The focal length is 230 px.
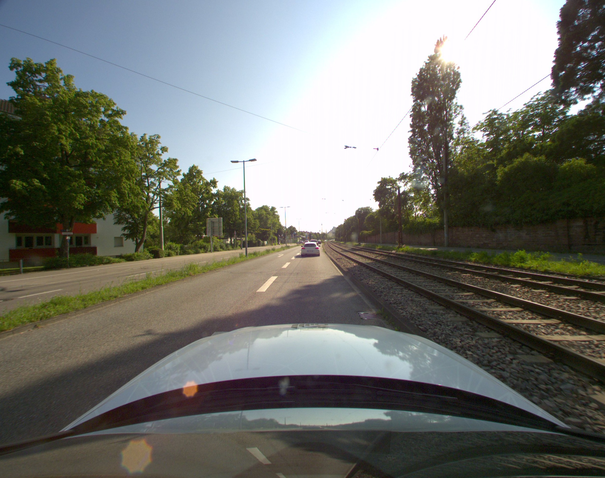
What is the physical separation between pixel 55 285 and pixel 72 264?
9.10m

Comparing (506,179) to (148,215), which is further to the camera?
(148,215)

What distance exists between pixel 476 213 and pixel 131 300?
23940 millimetres

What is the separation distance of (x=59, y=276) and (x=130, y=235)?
1259cm

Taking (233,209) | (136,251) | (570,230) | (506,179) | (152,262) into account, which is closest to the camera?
(570,230)

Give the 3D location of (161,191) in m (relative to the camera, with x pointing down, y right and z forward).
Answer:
(-4.71, -14.87, 23.24)

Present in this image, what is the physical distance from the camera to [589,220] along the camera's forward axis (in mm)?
11822

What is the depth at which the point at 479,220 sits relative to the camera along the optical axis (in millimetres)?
19286

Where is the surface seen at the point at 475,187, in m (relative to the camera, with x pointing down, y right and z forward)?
(-4.39, 15.03, 20.13)

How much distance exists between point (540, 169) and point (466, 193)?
618cm

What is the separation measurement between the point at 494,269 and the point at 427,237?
22.6 metres

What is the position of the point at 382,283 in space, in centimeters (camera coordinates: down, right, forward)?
(146, 242, 723)

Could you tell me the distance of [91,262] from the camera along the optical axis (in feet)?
60.1

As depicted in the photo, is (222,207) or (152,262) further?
(222,207)

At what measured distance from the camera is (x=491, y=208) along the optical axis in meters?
18.2

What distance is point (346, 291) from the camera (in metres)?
6.76

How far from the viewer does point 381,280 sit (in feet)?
25.1

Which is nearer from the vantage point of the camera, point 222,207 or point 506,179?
point 506,179

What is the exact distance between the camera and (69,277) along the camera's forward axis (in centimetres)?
1246

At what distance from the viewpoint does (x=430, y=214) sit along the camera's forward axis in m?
27.6

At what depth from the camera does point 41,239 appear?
23.3 meters

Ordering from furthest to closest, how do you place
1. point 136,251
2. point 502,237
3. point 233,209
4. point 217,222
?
1. point 233,209
2. point 217,222
3. point 136,251
4. point 502,237

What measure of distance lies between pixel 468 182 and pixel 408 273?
56.4ft
